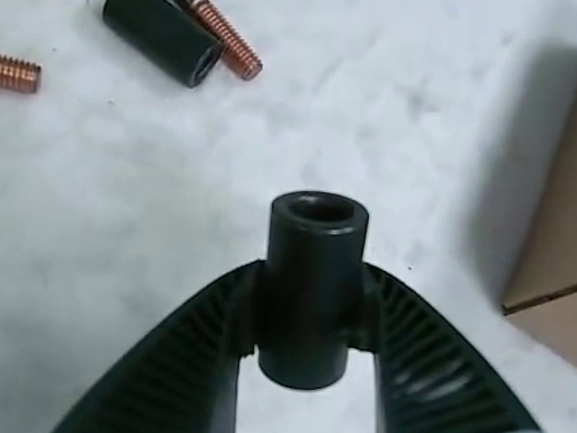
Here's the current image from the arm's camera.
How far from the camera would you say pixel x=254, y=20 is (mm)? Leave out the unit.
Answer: 214
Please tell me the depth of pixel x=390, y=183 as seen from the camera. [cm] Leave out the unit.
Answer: 19.8
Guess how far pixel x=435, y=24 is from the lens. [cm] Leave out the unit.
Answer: 23.4
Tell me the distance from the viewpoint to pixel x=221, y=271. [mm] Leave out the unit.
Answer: 172
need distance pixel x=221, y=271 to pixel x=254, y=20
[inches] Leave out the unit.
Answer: 3.8
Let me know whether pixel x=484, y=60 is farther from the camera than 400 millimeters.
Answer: No
